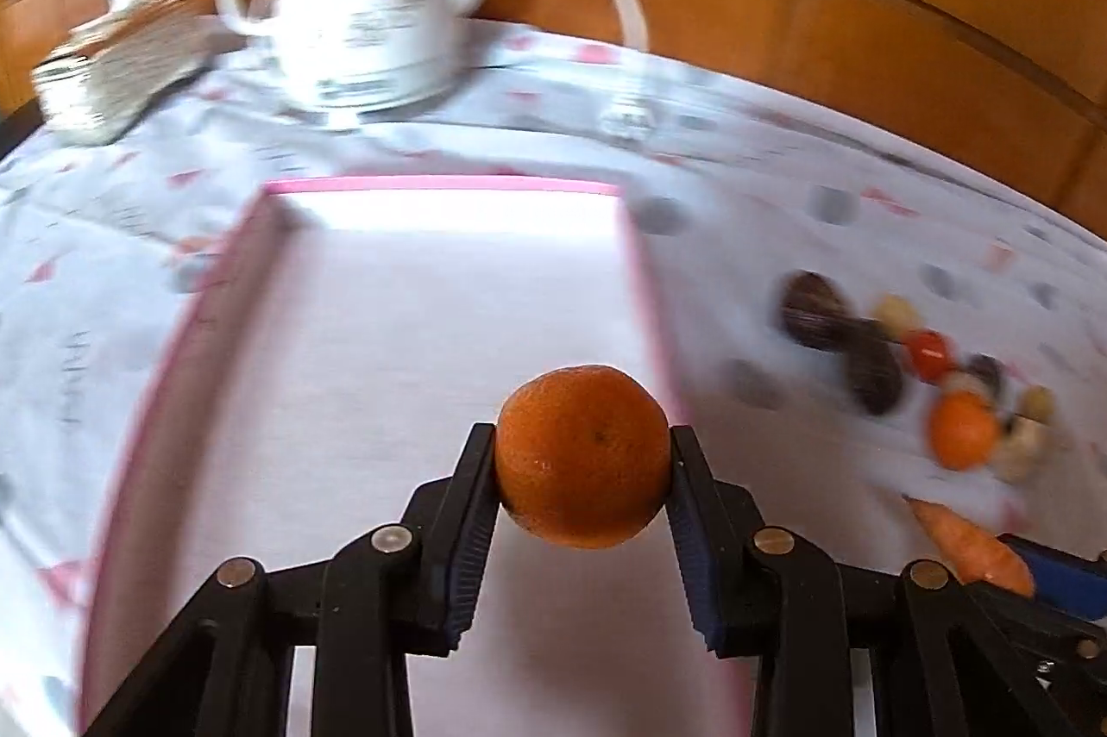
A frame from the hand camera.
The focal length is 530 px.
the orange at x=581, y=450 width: 3.5 centimeters
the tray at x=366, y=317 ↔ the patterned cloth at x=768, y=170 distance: 29.0 centimeters
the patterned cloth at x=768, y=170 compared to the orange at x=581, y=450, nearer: The orange
